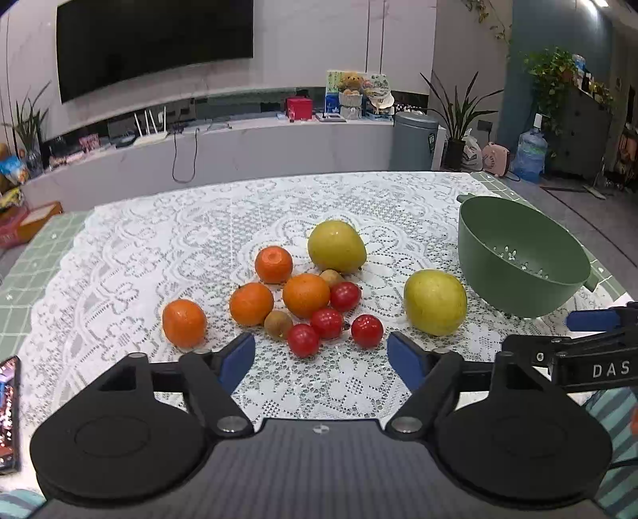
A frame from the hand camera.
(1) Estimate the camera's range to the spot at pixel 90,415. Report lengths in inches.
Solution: 2 inches
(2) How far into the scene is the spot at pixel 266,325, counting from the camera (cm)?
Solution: 28 centimeters
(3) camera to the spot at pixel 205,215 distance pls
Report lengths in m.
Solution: 0.48 meters
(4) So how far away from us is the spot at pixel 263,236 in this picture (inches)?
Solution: 17 inches
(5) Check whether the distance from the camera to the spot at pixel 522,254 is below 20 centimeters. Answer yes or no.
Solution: no
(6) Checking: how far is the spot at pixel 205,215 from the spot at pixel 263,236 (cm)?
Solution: 13 centimeters
